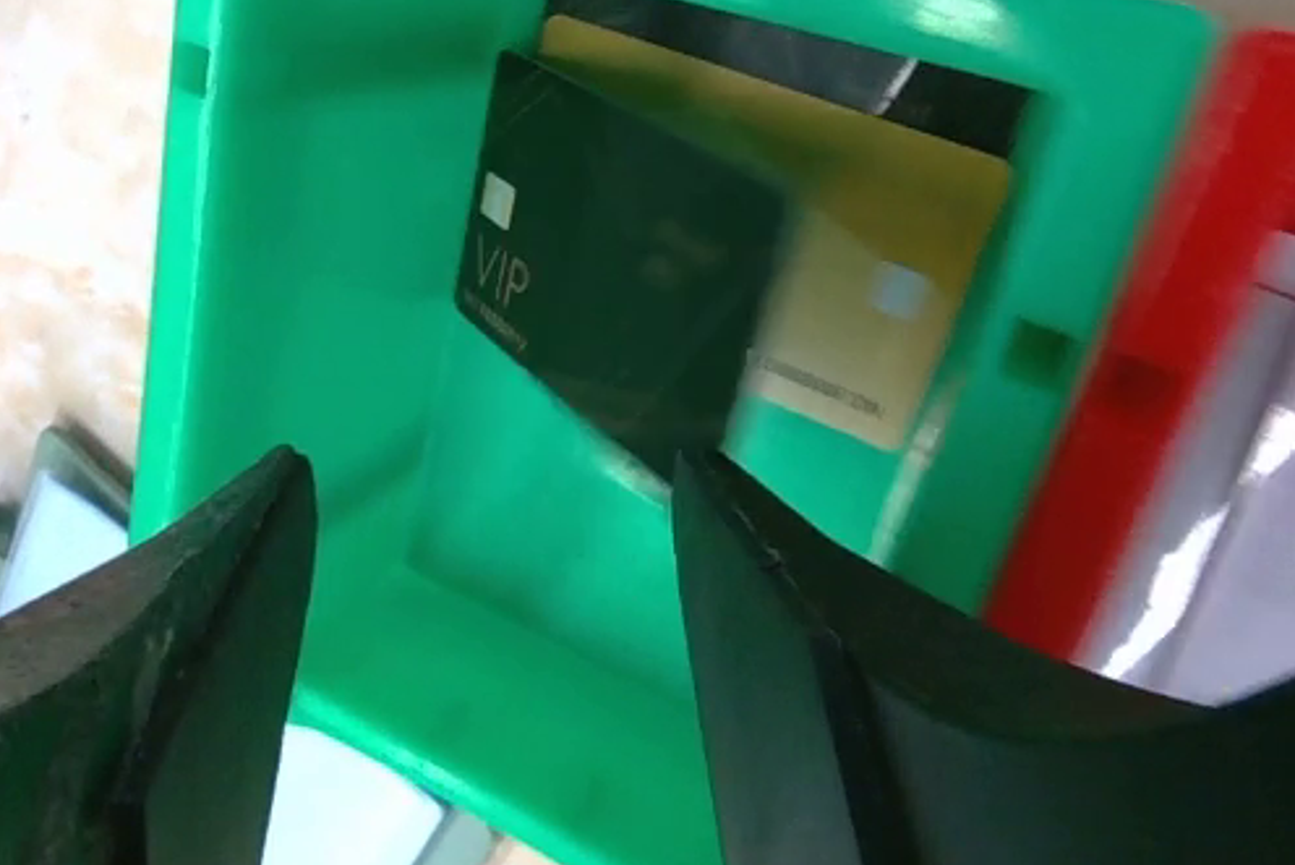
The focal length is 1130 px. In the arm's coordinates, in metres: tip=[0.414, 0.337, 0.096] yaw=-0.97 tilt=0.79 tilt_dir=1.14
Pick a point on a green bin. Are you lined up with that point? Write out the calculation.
Green bin: at (293, 354)
Going straight down, the gripper lands at: (620, 389)
Error right in the picture ≈ -0.050 m
Error up in the picture ≈ 0.004 m
Picture right, in the arm's axes = (cos(yaw), sin(yaw)) = (cos(-0.97), sin(-0.97)) = (0.565, -0.825)
Picture up, in the arm's axes = (-sin(yaw), cos(yaw)) = (0.825, 0.565)
Move = error right · picture right + error up · picture up = -0.050 · (0.565, -0.825) + 0.004 · (0.825, 0.565) = (-0.025, 0.044) m
New position = tip + move = (0.414, 0.337) + (-0.025, 0.044) = (0.389, 0.381) m
Length of the move = √((-0.025)² + 0.044²) = 0.051 m
Lined up (within 0.02 m)? 0.051 ≥ 0.02, so no
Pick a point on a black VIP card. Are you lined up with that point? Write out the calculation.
Black VIP card: at (622, 226)
Going straight down, the gripper lands at: (620, 389)
Error right in the picture ≈ -0.001 m
Error up in the picture ≈ 0.026 m
Picture right, in the arm's axes = (cos(yaw), sin(yaw)) = (cos(-0.97), sin(-0.97)) = (0.565, -0.825)
Picture up, in the arm's axes = (-sin(yaw), cos(yaw)) = (0.825, 0.565)
Move = error right · picture right + error up · picture up = -0.001 · (0.565, -0.825) + 0.026 · (0.825, 0.565) = (0.021, 0.016) m
New position = tip + move = (0.414, 0.337) + (0.021, 0.016) = (0.435, 0.353) m
Length of the move = √(0.021² + 0.016²) = 0.026 m
Lined up (within 0.02 m)? 0.026 ≥ 0.02, so no
